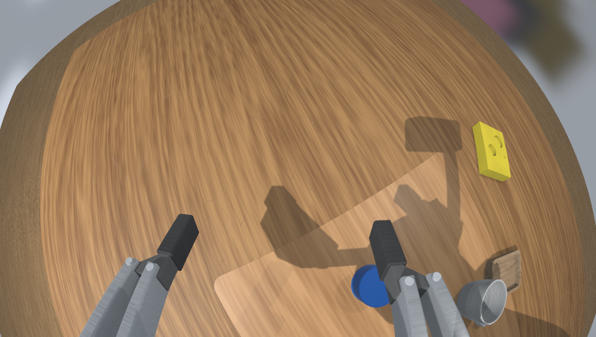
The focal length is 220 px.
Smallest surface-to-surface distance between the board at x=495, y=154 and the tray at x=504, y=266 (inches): 4.1
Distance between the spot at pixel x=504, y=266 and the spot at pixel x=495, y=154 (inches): 6.2
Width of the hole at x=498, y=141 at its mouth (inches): 0.8
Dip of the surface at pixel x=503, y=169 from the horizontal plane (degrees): 0
